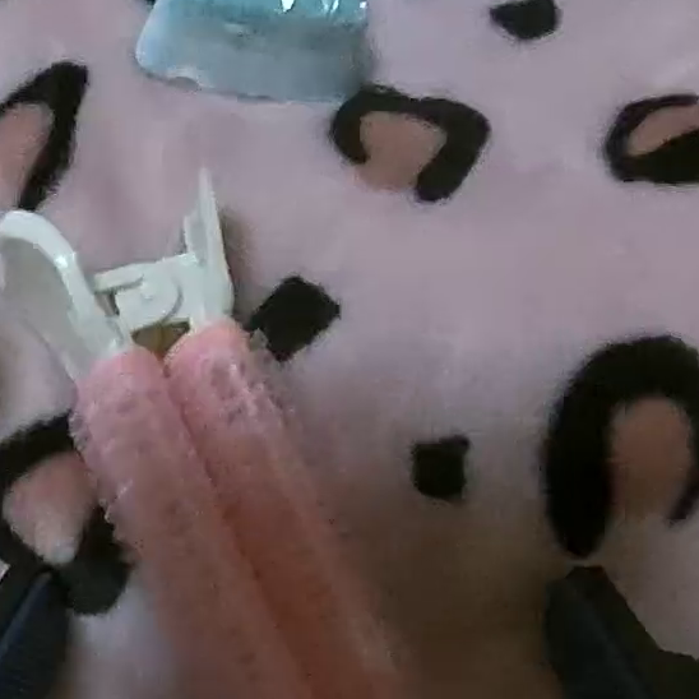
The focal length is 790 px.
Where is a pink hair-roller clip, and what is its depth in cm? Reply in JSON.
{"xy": [188, 443], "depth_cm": 9.7}
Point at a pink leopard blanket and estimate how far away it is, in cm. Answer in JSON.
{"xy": [654, 269], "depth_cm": 12.2}
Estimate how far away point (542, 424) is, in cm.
11.6
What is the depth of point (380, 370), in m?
0.119
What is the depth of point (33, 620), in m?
0.097
